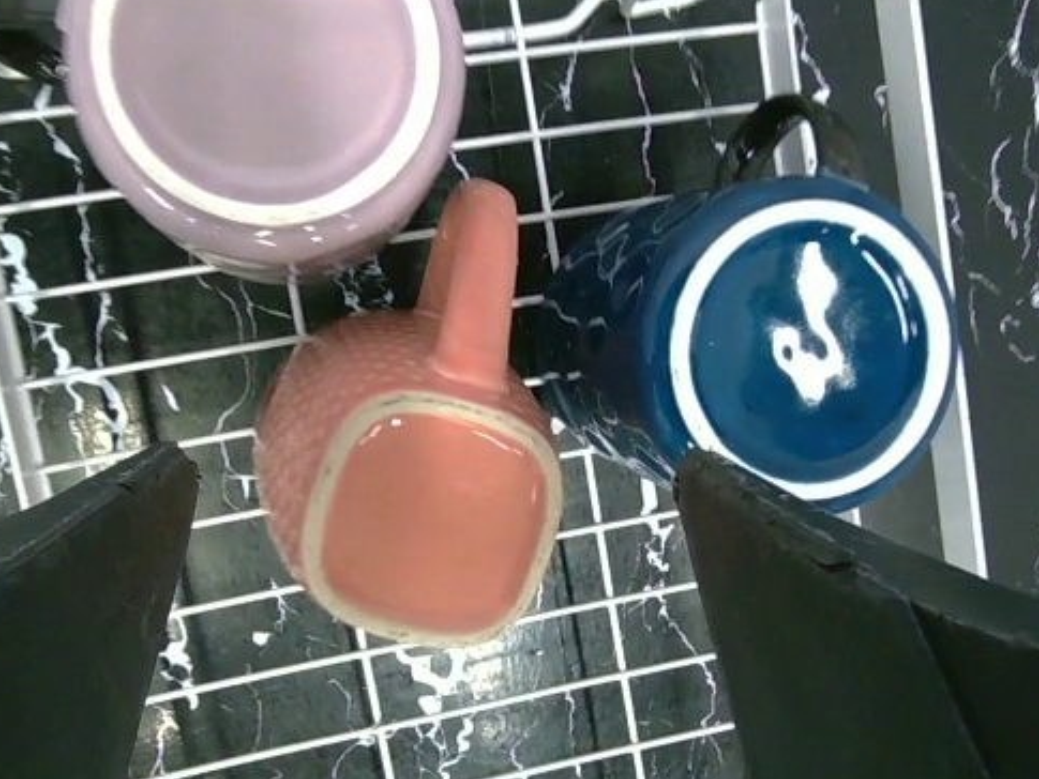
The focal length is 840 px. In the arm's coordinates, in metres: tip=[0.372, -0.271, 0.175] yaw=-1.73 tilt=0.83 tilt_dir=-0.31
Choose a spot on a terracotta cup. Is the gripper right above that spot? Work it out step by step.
Terracotta cup: pixel (408, 459)
Spot straight below the gripper: (429, 454)
Error right in the picture ≈ -0.005 m
Error up in the picture ≈ -0.001 m
Picture right, in the arm's axes = (cos(yaw), sin(yaw)) = (cos(-1.73), sin(-1.73)) = (-0.159, -0.987)
Picture up, in the arm's axes = (-sin(yaw), cos(yaw)) = (0.987, -0.159)
Move = error right × picture right + error up × picture up = -0.005 × (-0.159, -0.987) + (-0.001) × (0.987, -0.159) = (0.000, 0.005) m
Target = tip + move = (0.372, -0.271) + (0.000, 0.005) = (0.372, -0.266) m
Length of the move = √(0.000² + 0.005²) = 0.005 m
Lined up (within 0.02 m)? 0.005 < 0.02, so yes
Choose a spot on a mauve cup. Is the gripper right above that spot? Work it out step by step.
Mauve cup: pixel (264, 60)
Spot straight below the gripper: (429, 454)
Error right in the picture ≈ -0.033 m
Error up in the picture ≈ 0.079 m
Picture right, in the arm's axes = (cos(yaw), sin(yaw)) = (cos(-1.73), sin(-1.73)) = (-0.159, -0.987)
Picture up, in the arm's axes = (-sin(yaw), cos(yaw)) = (0.987, -0.159)
Move = error right × picture right + error up × picture up = -0.033 × (-0.159, -0.987) + 0.079 × (0.987, -0.159) = (0.083, 0.020) m
Target = tip + move = (0.372, -0.271) + (0.083, 0.020) = (0.455, -0.251) m
Length of the move = √(0.083² + 0.020²) = 0.085 m
Lined up (within 0.02 m)? 0.085 ≥ 0.02, so no
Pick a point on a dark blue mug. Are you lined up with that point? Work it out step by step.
Dark blue mug: pixel (755, 319)
Spot straight below the gripper: (429, 454)
Error right in the picture ≈ 0.078 m
Error up in the picture ≈ 0.027 m
Picture right, in the arm's axes = (cos(yaw), sin(yaw)) = (cos(-1.73), sin(-1.73)) = (-0.159, -0.987)
Picture up, in the arm's axes = (-sin(yaw), cos(yaw)) = (0.987, -0.159)
Move = error right × picture right + error up × picture up = 0.078 × (-0.159, -0.987) + 0.027 × (0.987, -0.159) = (0.014, -0.081) m
Target = tip + move = (0.372, -0.271) + (0.014, -0.081) = (0.386, -0.352) m
Length of the move = √(0.014² + (-0.081)²) = 0.082 m
Lined up (within 0.02 m)? 0.082 ≥ 0.02, so no
